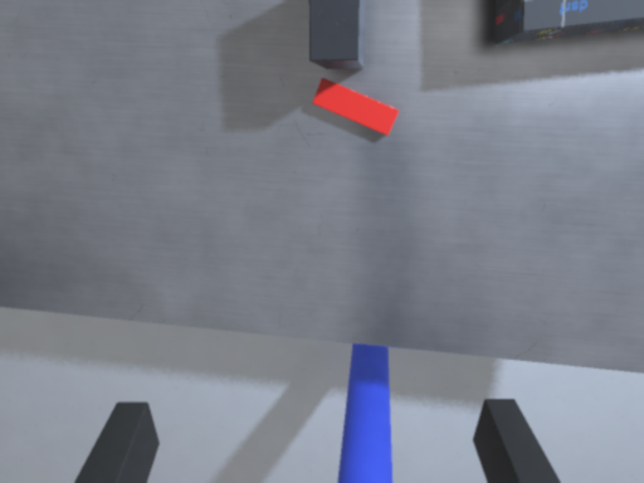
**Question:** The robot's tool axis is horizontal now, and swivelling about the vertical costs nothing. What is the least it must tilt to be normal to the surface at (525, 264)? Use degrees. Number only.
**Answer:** 90

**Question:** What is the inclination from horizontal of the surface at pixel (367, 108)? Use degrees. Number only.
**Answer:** 0

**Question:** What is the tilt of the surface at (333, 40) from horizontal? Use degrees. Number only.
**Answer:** 0

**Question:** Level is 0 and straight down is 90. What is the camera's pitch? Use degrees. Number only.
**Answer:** 71

